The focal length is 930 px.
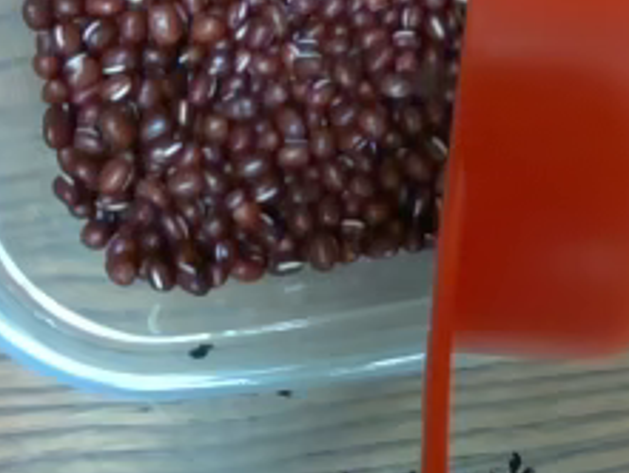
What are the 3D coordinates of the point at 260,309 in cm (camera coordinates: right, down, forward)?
(-1.0, 1.4, 18.8)

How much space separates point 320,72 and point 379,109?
0.015m

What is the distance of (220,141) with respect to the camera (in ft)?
0.644

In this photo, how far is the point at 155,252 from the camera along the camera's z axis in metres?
0.194

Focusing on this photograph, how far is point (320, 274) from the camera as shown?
0.197 meters

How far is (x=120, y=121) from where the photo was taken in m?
0.193

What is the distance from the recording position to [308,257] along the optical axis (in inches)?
7.60

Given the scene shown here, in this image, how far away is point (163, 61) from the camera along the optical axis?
0.196 metres

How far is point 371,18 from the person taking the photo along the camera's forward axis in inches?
7.84

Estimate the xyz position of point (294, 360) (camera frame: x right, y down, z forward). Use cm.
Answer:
(-0.3, 2.2, 16.7)

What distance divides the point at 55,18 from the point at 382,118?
2.71 inches

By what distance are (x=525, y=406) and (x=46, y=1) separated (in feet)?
0.491

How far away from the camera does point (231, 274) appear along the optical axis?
0.628 feet

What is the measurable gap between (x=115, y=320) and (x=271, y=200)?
0.040 m

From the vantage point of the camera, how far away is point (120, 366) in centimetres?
16.5

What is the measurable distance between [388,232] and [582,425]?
0.291ft

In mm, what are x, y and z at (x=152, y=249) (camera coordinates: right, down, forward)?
(-32, 2, 194)
